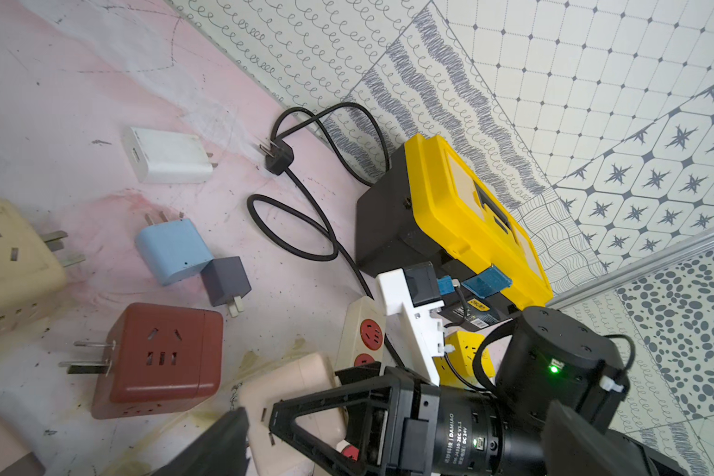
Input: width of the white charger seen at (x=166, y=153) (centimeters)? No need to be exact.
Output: around 5 cm
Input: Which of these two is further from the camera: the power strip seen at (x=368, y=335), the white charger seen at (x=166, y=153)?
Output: the power strip
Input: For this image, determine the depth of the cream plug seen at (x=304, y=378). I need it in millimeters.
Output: around 219 mm
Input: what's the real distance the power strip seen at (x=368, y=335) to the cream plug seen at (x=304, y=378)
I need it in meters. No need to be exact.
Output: around 0.16 m
